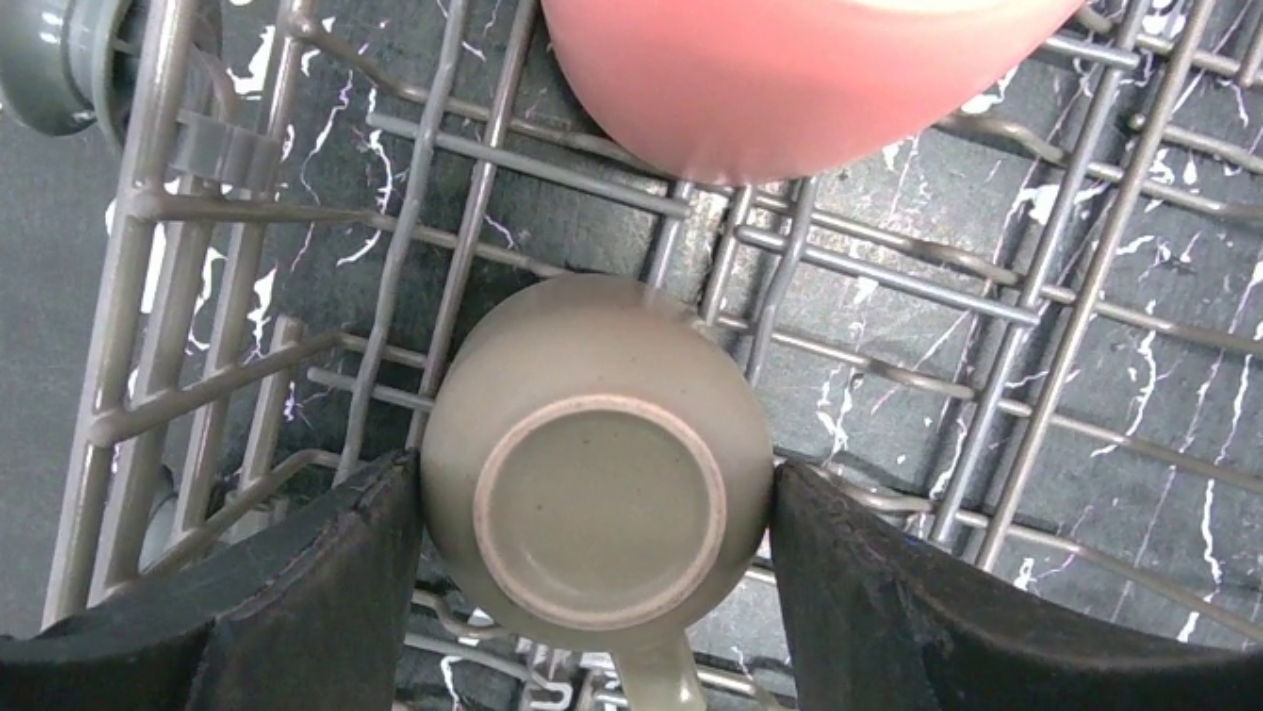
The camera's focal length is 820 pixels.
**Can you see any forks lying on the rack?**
No, I don't see any forks on the rack.

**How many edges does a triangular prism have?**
Nine edges

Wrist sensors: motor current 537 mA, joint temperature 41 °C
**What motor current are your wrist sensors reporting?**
537 mA

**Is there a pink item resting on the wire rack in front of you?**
Yes, there is.

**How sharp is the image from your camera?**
Fairly clear, slightly soft and grainy

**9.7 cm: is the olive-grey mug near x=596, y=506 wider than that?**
no

